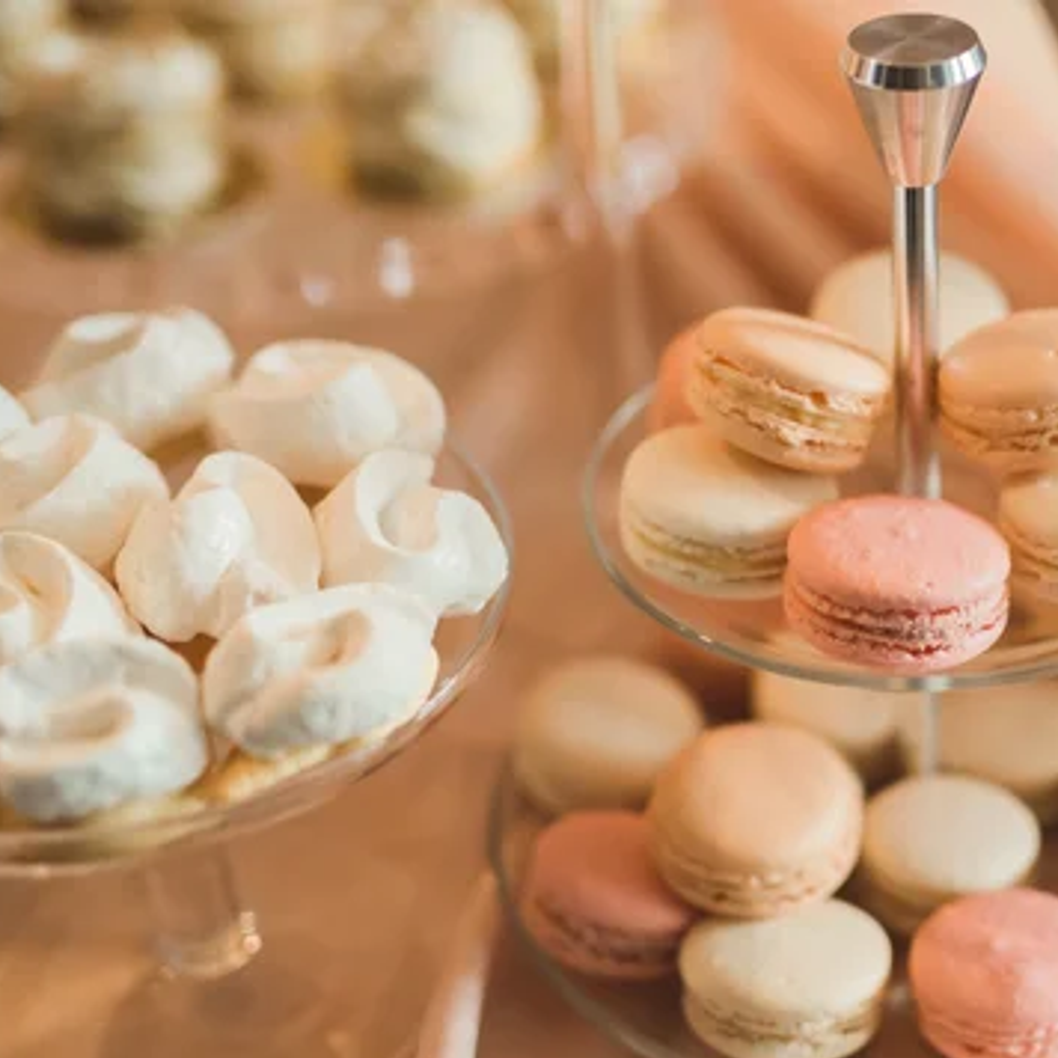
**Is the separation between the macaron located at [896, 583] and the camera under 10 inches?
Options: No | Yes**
No

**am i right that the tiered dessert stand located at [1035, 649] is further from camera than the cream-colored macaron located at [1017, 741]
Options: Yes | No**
No

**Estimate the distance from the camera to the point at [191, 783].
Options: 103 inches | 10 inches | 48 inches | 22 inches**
22 inches

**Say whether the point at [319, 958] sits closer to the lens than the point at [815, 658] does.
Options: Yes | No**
No

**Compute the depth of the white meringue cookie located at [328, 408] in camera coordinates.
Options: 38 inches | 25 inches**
25 inches

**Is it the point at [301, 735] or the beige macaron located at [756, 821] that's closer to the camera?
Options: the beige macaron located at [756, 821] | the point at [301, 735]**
the point at [301, 735]

